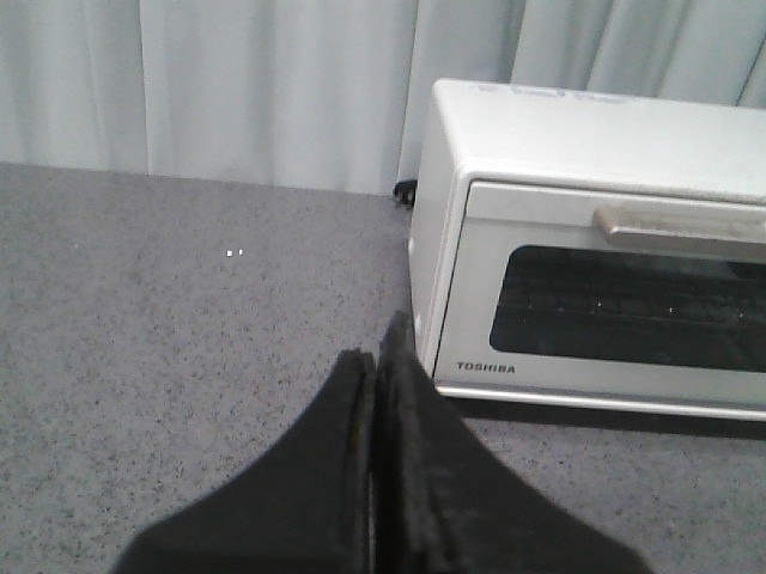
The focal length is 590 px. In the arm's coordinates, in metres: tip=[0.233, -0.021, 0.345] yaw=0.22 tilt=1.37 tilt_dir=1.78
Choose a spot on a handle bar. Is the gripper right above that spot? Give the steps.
Handle bar: pixel (676, 223)
Going straight down, the gripper lands at: (381, 430)
Gap right in the image ≈ 0.168 m
Gap up in the image ≈ 0.207 m
Image right, in the arm's axes = (cos(yaw), sin(yaw)) = (cos(0.22), sin(0.22)) = (0.976, 0.218)
Image up, in the arm's axes = (-sin(yaw), cos(yaw)) = (-0.218, 0.976)
Move = gap right × image right + gap up × image up = 0.168 × (0.976, 0.218) + 0.207 × (-0.218, 0.976) = (0.119, 0.239) m
New position = tip + move = (0.233, -0.021) + (0.119, 0.239) = (0.352, 0.218) m
Distance to move = √(0.119² + 0.239²) = 0.267 m
Lined up (within 0.02 m)? 0.267 ≥ 0.02, so no
